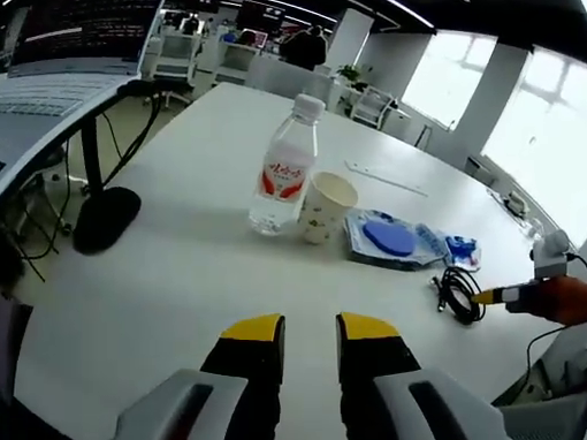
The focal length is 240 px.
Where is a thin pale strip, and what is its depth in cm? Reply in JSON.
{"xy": [387, 177], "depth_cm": 64.5}
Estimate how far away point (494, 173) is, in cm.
218.1
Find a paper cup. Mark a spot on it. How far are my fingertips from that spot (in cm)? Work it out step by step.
Where the fingertips would meet: at (306, 302), depth ≈ 12.4 cm
Paper cup: at (326, 209), depth ≈ 28.4 cm
Forward = object depth - fingertip depth = 28.4 - 12.4 = 16.0 cm
Right of the fingertips ≈ 2.0 cm
Down from the fingertips ≈ -5.0 cm
Total distance = √(forward² + right² + down²) = √(16.0² + 2.0² + (-5.0)²) = 16.9 cm
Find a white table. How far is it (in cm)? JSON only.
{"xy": [154, 290], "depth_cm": 18.5}
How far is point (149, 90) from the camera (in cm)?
20.4
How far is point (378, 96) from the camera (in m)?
3.07
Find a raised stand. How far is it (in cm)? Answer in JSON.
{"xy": [107, 220], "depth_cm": 19.4}
